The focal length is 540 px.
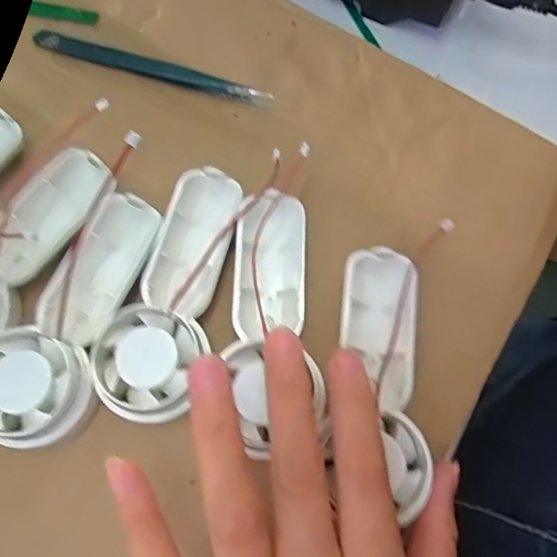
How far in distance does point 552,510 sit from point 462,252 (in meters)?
0.14

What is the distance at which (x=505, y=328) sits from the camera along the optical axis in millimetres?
245

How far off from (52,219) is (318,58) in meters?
0.16

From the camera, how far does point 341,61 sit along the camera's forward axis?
285 mm

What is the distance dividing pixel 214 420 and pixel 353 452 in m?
0.05

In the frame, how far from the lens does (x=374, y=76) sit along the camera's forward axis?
0.28m

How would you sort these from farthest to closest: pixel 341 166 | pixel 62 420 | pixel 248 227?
pixel 341 166 → pixel 248 227 → pixel 62 420

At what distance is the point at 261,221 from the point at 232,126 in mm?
62

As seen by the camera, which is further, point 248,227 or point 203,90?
point 203,90

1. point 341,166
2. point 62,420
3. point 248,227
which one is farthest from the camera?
point 341,166

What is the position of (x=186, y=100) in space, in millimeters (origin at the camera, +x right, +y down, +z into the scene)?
(-46, -90, 274)

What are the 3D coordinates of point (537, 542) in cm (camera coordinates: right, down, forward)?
(11.9, 12.1, 24.9)

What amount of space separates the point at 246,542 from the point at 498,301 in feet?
0.51

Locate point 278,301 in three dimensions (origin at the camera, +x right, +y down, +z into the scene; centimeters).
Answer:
(0.0, 1.0, 24.2)

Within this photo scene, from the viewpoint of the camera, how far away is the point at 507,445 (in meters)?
0.33

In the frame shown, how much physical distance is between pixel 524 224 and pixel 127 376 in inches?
7.63

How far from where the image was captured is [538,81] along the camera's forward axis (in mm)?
292

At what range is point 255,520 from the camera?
164 mm

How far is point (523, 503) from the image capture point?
280 millimetres

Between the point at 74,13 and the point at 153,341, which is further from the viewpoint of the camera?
the point at 74,13

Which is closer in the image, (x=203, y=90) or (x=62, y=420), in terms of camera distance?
(x=62, y=420)

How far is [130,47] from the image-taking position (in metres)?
0.28

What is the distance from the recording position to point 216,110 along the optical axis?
27.4cm
